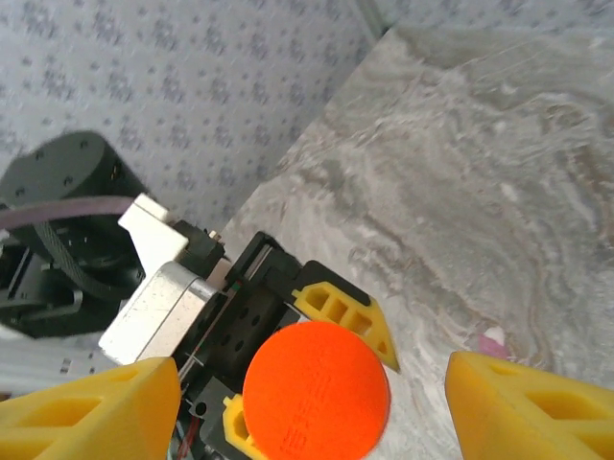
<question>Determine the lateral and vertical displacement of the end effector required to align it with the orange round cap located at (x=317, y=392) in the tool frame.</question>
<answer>Right 2 mm, down 29 mm.</answer>
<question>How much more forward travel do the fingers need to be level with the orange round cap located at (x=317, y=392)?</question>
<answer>19 mm.</answer>
